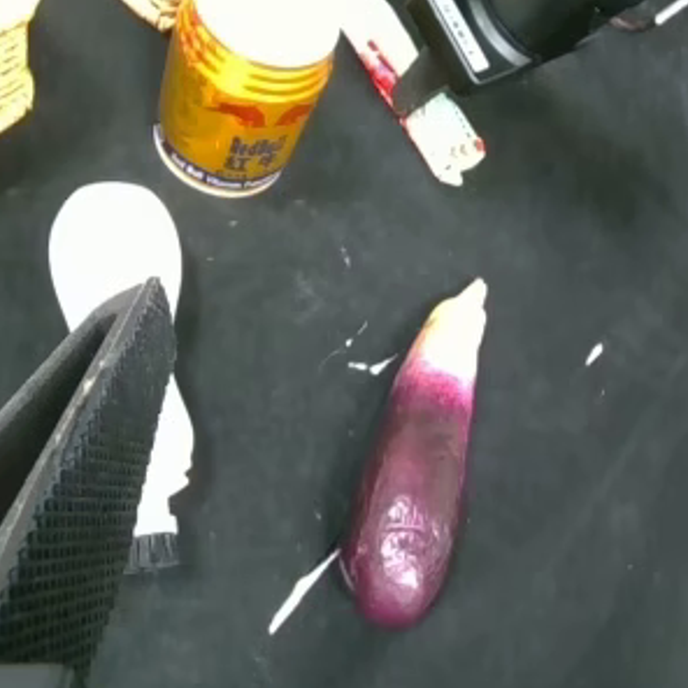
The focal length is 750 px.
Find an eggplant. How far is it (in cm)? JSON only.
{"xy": [421, 473], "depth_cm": 28.8}
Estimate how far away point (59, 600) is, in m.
0.079
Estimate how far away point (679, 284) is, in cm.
45.2
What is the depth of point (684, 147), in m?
0.510
